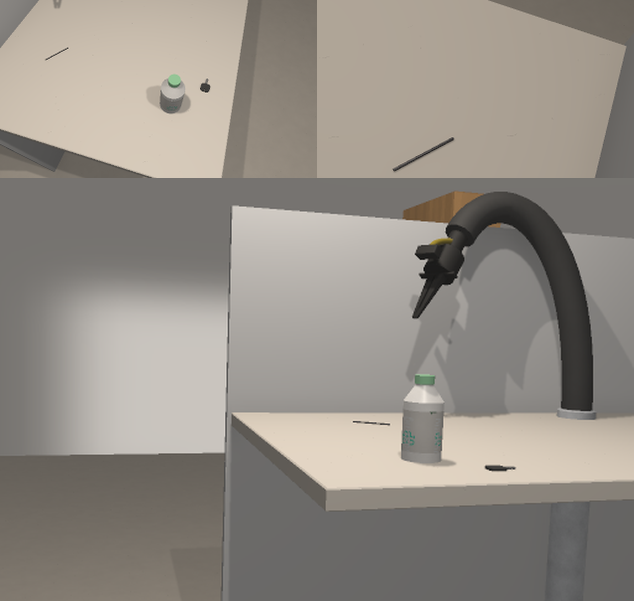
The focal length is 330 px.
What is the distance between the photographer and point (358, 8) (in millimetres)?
470

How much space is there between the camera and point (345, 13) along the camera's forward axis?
462mm

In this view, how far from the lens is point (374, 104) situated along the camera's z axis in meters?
0.390

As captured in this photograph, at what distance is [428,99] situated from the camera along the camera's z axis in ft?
1.332

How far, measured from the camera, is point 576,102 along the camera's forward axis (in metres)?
0.437

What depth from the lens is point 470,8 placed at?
50.0 centimetres

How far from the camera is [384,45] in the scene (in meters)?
0.441

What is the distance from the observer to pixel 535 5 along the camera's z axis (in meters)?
1.724
